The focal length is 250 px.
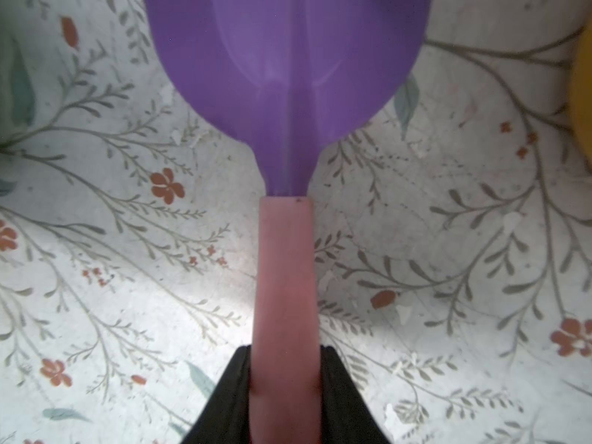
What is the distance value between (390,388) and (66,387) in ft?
0.572

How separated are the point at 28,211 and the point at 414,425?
20.7 centimetres

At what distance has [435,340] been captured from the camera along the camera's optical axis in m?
0.114

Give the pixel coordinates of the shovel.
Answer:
[286, 77]

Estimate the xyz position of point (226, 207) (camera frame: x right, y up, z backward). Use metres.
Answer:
(-0.030, 0.006, -0.104)

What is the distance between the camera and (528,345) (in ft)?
0.366

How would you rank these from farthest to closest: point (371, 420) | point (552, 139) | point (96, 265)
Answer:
point (96, 265)
point (552, 139)
point (371, 420)

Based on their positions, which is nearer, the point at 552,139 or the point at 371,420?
the point at 371,420

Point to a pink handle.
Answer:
(285,269)

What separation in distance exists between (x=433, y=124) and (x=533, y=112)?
3.3 centimetres

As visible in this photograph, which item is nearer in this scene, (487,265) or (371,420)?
(371,420)

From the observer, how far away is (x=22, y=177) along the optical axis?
0.106 metres

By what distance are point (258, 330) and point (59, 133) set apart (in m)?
0.112

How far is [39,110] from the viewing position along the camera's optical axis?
0.322ft

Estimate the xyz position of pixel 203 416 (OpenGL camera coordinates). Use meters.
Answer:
(-0.022, -0.044, -0.060)

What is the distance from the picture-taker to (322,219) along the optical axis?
10.3 centimetres

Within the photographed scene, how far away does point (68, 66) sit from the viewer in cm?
9.3

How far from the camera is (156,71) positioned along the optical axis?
0.092m

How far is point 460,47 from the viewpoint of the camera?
0.278 feet
